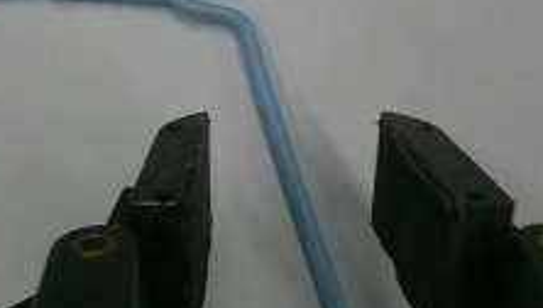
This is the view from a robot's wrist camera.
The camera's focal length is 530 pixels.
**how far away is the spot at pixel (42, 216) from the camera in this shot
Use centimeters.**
12.2 cm, roughly.

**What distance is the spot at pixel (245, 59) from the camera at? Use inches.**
The depth is 5.3 in.

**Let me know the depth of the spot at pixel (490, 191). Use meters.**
0.075 m, roughly.

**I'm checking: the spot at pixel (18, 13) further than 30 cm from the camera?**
No.

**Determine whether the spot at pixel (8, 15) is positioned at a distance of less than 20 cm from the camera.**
Yes.

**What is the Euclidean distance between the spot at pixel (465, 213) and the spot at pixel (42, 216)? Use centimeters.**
Close to 9.3 cm.

